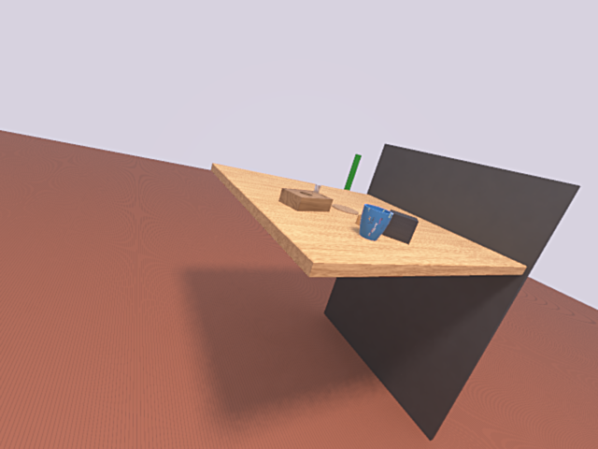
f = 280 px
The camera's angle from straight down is 74°.
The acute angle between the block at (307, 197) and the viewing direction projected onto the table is 39°.
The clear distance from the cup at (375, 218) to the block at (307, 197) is 13.6 cm.
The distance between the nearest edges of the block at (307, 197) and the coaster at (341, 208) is 6.5 cm.
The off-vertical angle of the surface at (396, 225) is 0°.
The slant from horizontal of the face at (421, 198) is 90°.
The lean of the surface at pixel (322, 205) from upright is 0°.
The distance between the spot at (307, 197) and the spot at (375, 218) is 18.5 cm.
